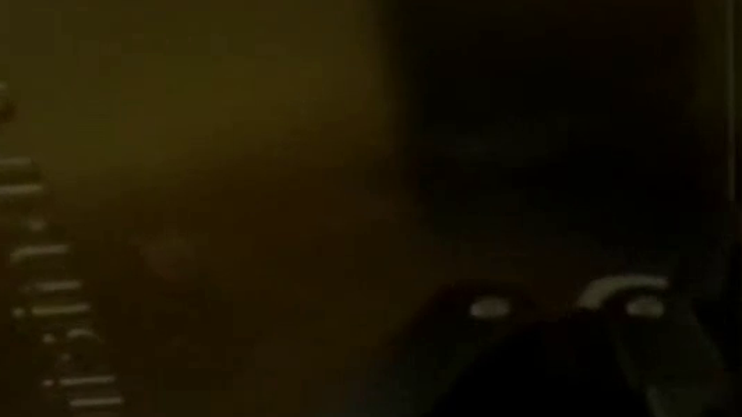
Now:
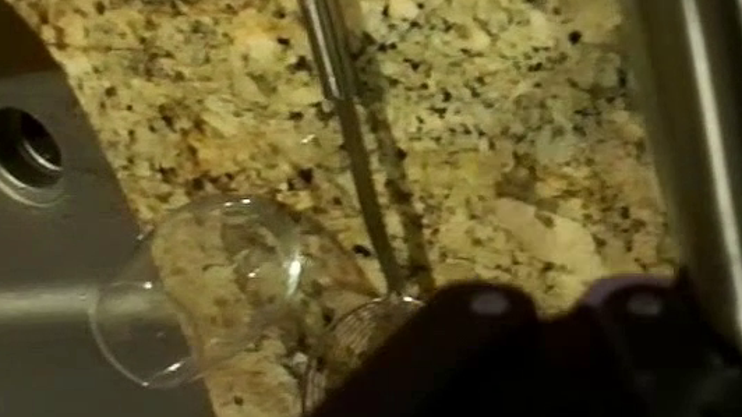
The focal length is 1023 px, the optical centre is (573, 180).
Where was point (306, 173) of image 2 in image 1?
out of view
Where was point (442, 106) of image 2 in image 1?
out of view
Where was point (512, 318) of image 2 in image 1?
on the gripper
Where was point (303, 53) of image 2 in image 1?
out of view
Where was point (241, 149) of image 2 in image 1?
out of view
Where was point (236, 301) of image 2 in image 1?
out of view
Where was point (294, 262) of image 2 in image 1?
out of view
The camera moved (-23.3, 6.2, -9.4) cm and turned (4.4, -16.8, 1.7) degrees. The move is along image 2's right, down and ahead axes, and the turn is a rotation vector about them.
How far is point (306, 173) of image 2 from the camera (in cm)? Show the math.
In image 1: out of view, so can't triangulate
Depth ≈ 59.5 cm
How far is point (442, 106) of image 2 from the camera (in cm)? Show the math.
In image 1: out of view, so can't triangulate
Depth ≈ 54.6 cm
